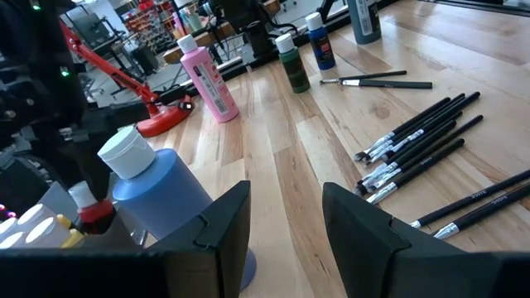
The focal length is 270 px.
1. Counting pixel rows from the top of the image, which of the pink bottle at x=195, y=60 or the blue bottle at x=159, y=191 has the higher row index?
The blue bottle
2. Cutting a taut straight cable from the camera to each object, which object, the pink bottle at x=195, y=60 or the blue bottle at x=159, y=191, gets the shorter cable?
The blue bottle
